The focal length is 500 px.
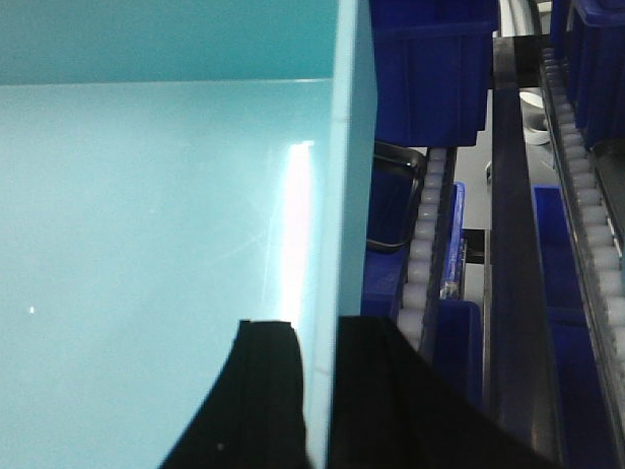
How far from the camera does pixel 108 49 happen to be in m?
0.242

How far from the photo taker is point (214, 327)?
20.3 centimetres

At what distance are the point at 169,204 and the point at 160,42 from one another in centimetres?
8.0

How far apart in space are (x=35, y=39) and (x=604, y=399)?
44.8 cm

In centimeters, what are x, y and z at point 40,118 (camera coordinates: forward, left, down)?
(25.0, 13.5, -5.8)

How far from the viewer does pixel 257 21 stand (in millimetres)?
225

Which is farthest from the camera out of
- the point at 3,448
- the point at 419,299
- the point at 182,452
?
the point at 419,299

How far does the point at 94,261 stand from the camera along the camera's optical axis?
8.48 inches

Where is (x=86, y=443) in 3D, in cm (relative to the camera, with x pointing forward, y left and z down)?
(19.7, 8.6, 8.0)

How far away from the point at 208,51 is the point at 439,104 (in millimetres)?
491

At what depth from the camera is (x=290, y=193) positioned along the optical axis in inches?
8.52

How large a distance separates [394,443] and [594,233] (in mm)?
532

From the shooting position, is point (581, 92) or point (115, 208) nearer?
point (115, 208)

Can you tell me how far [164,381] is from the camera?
7.92 inches

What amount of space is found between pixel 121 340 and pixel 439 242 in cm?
44.5

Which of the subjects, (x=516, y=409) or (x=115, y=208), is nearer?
(x=115, y=208)

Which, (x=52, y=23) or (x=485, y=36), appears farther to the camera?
(x=485, y=36)

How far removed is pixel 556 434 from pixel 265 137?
11.97 inches

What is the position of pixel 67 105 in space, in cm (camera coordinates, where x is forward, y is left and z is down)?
(25.2, 12.3, -6.5)

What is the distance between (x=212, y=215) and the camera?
0.704 feet

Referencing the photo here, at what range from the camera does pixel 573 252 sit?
0.535 meters

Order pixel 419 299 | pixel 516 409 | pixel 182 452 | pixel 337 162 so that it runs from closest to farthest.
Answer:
pixel 182 452 < pixel 337 162 < pixel 516 409 < pixel 419 299

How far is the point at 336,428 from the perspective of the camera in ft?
0.281
